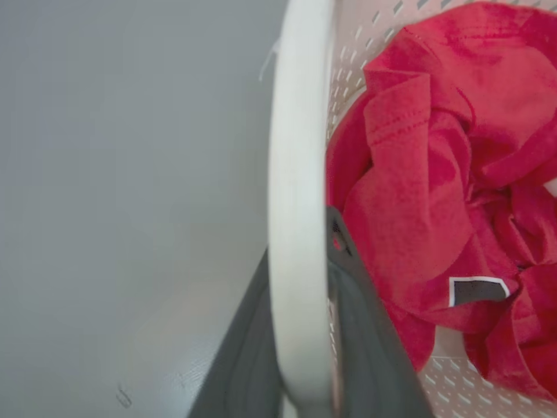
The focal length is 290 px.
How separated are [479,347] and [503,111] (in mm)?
129

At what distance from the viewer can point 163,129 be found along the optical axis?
221mm

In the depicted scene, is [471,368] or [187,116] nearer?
[471,368]

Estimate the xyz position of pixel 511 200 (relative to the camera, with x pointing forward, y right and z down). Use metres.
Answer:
(0.145, 0.130, -0.005)

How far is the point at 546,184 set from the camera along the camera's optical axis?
12.6 cm

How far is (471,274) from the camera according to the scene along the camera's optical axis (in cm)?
13.4

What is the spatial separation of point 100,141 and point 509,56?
0.868 ft

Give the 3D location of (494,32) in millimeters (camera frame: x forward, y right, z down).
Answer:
(123, 105, -86)

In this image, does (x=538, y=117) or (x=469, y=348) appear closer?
(x=538, y=117)

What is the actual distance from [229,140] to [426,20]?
5.85 inches

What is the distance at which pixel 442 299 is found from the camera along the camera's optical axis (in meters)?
0.133

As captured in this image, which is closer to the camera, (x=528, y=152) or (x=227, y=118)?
(x=528, y=152)

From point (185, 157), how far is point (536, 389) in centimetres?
25.2

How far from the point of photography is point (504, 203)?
0.149 metres

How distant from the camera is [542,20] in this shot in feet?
0.399

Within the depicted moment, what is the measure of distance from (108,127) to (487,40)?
25.1 centimetres

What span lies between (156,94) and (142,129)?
2.9cm

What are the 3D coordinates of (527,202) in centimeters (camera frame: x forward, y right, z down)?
(13.9, 13.3, -0.3)

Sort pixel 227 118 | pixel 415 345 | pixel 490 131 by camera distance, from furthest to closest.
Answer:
pixel 227 118, pixel 415 345, pixel 490 131

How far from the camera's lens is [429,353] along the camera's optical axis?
0.509 ft

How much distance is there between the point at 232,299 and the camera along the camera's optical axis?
222 mm

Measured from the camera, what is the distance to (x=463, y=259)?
136 millimetres

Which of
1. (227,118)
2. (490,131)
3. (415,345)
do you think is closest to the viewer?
(490,131)
